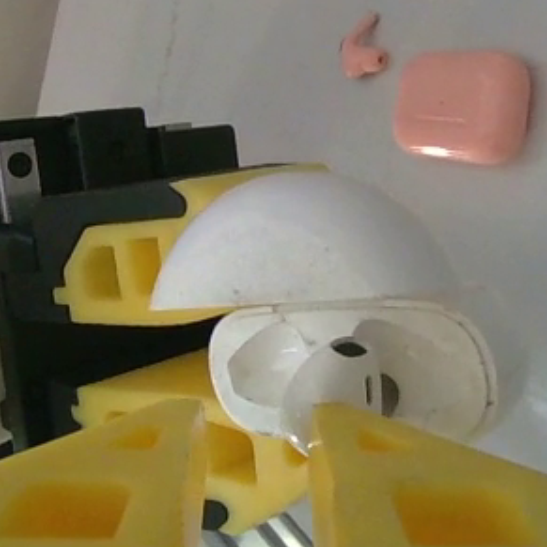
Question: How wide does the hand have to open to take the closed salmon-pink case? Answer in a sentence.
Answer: I'd say 0.056m.

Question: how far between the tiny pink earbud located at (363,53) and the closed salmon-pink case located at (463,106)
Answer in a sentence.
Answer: I get 0.070m.

